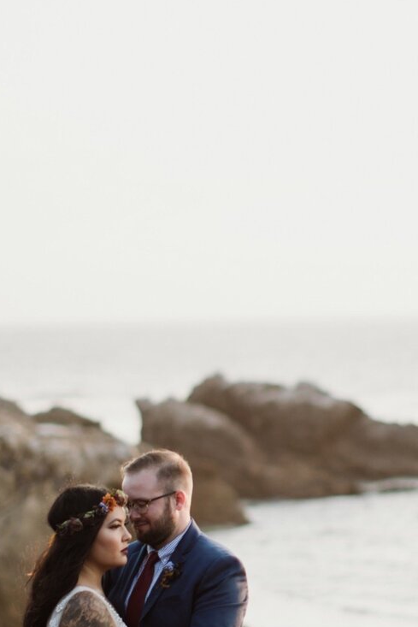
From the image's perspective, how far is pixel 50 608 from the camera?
5751mm

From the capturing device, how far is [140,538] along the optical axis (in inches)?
237

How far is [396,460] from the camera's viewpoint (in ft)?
205

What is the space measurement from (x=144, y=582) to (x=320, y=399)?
59243 millimetres

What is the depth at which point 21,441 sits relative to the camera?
18.9 meters

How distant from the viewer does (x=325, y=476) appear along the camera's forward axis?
5885 cm

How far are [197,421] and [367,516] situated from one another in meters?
12.5

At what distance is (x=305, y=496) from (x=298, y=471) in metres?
1.77

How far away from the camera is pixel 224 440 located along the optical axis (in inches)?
2362

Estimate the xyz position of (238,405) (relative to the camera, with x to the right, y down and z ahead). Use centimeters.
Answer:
(151, 482, 6439)

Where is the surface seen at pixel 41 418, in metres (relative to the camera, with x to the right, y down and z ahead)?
(-8.26, 5.26, 61.98)

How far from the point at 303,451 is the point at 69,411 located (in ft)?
38.6

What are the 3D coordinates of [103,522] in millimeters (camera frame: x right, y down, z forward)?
(-489, 966, 5732)

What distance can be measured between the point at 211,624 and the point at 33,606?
0.83 m

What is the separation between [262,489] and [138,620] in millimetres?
51765

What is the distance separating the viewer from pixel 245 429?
63.3 meters

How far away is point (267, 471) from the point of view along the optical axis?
190ft

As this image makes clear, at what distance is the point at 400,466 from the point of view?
62.3m
